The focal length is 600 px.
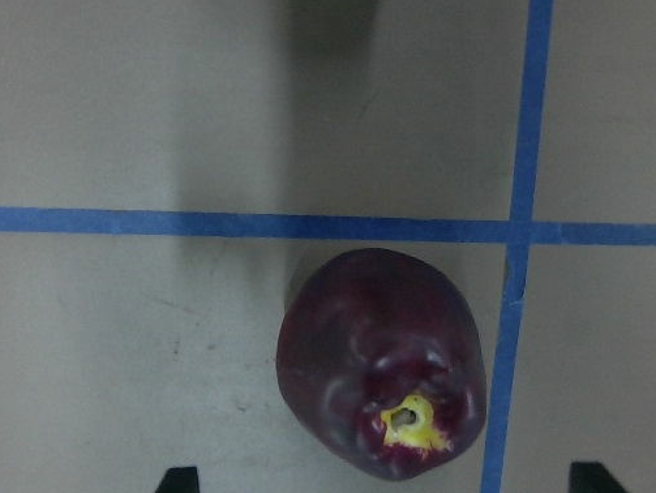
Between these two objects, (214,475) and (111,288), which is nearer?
(111,288)

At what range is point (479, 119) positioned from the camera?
0.817 ft

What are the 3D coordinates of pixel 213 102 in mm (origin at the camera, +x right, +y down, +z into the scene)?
(-45, -56, 238)

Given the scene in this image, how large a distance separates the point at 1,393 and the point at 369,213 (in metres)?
0.172

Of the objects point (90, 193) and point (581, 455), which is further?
point (581, 455)

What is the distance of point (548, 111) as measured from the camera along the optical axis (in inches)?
9.88

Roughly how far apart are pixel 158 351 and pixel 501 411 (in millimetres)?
158

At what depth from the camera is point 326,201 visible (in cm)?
25.0

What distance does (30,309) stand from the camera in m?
0.248

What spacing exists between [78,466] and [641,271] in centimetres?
26.4

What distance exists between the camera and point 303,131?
243 millimetres

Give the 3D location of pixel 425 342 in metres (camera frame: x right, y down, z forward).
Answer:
(0.031, 0.030, 0.191)

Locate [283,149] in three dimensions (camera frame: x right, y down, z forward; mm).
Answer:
(-18, -39, 244)

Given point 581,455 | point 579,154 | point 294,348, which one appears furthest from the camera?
point 581,455

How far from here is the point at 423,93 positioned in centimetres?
24.5

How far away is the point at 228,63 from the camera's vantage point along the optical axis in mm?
235

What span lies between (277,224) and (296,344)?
0.061 metres

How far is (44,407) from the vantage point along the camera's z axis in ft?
0.844

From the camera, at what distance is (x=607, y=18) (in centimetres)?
24.5

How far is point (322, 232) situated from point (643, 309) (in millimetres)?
152

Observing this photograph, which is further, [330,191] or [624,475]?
[624,475]

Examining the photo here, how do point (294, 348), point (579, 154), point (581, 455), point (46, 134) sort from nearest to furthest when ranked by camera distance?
1. point (294, 348)
2. point (46, 134)
3. point (579, 154)
4. point (581, 455)

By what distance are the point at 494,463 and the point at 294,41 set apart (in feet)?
0.691
